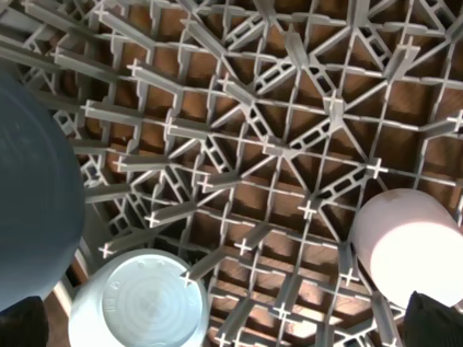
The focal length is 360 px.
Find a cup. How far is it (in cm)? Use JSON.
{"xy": [415, 255], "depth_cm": 20.8}
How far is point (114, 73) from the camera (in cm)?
35.6
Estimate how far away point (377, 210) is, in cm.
25.5
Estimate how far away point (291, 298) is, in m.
0.268
